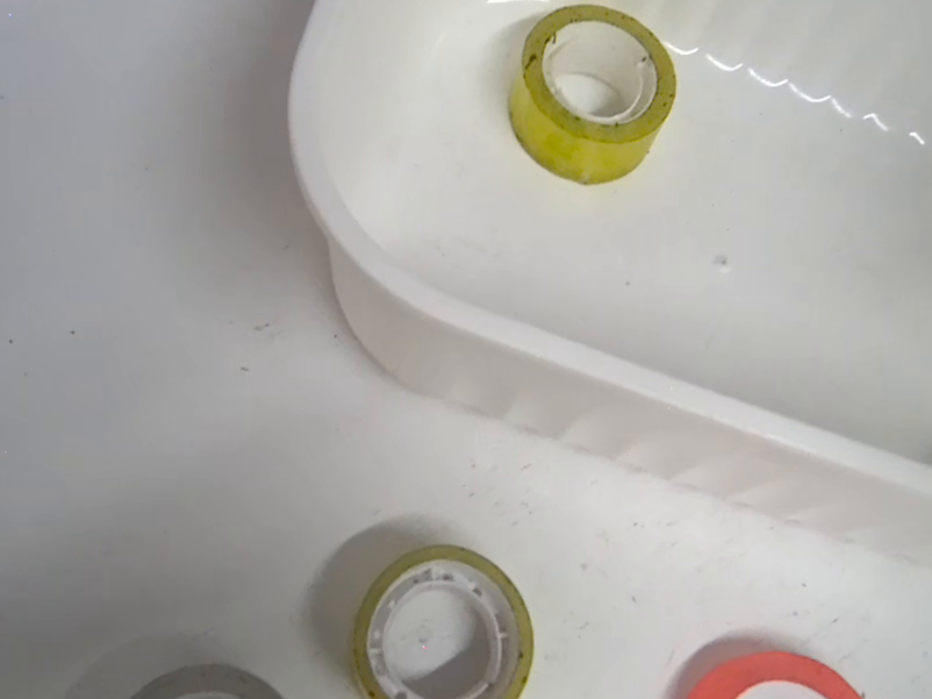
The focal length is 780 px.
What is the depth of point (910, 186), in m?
0.260
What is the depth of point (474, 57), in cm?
25.8
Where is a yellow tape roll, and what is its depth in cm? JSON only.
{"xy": [595, 59], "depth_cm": 25.2}
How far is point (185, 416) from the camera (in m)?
0.209
